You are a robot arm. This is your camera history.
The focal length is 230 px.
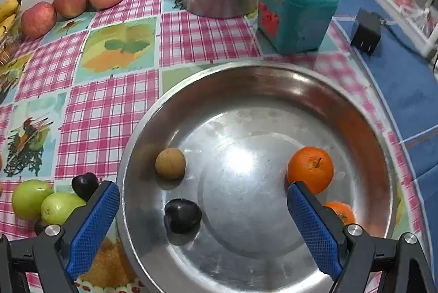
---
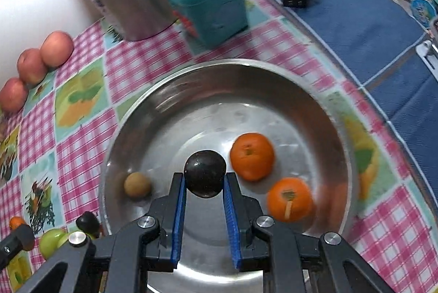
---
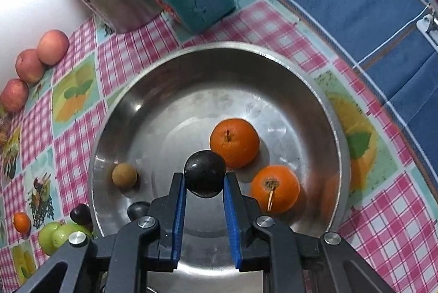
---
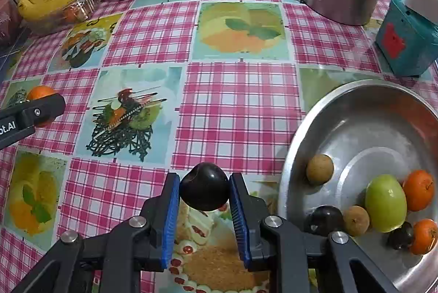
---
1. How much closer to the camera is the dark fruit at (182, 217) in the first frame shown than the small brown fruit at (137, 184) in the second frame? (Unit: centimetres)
4.8
